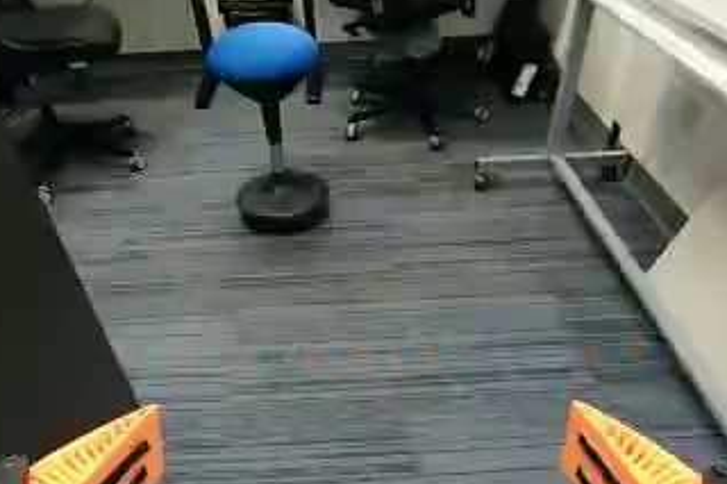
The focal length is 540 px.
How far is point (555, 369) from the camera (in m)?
1.36
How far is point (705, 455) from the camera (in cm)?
117.0
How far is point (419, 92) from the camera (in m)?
2.46
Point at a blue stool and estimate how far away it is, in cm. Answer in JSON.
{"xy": [262, 57], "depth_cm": 146.3}
